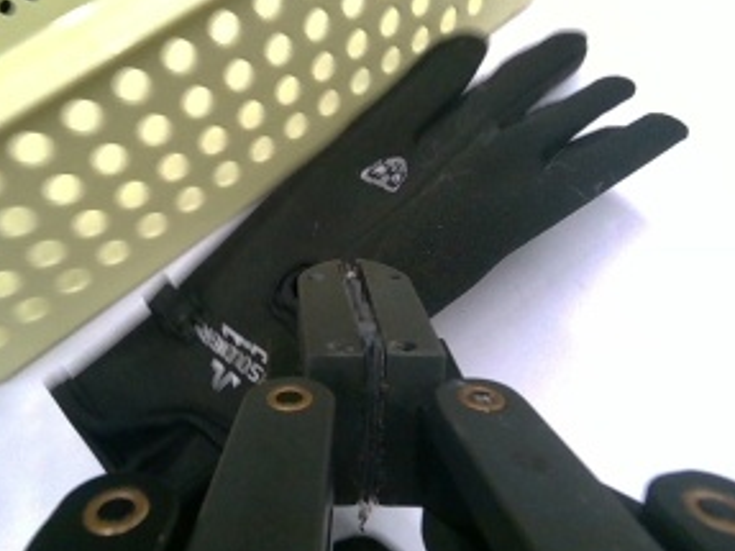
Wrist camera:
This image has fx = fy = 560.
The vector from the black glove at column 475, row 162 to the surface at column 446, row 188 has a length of 14 millimetres.
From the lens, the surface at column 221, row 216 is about 193 millimetres away.
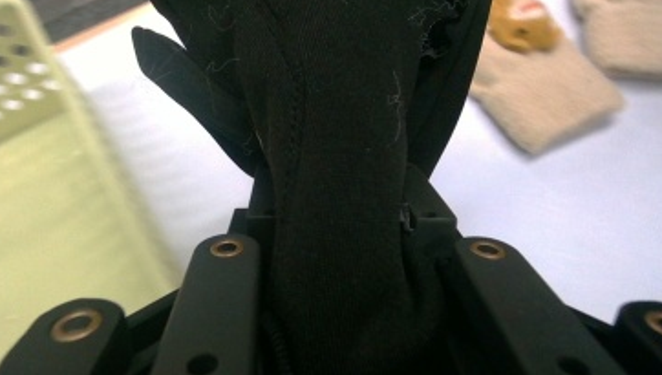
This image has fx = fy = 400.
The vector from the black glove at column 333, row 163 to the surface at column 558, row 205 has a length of 226 millimetres.
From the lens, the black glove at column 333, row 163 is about 78 millimetres away.
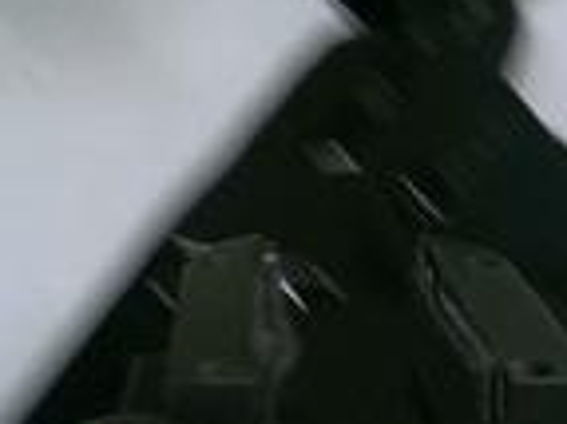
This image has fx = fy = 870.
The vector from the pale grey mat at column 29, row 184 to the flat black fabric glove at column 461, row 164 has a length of 104 millimetres.
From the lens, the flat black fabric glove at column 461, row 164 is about 202 millimetres away.
